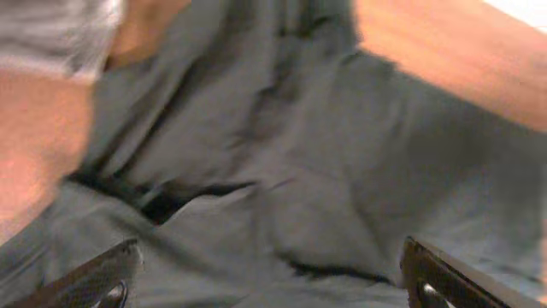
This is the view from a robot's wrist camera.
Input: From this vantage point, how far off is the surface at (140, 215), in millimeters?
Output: From the viewpoint of this photo, the surface at (140, 215) is 256 mm away.
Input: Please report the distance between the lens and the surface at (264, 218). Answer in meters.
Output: The camera sees the surface at (264, 218) at a depth of 0.29 m.
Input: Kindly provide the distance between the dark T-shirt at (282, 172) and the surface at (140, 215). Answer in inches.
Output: As the crow flies, the dark T-shirt at (282, 172) to the surface at (140, 215) is 6 in.
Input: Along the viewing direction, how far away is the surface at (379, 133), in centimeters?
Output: From the lens, the surface at (379, 133) is about 34 cm away.
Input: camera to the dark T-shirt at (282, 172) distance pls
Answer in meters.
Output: Relative to the camera, the dark T-shirt at (282, 172) sits at a depth of 0.30 m.
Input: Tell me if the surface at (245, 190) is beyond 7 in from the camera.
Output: Yes
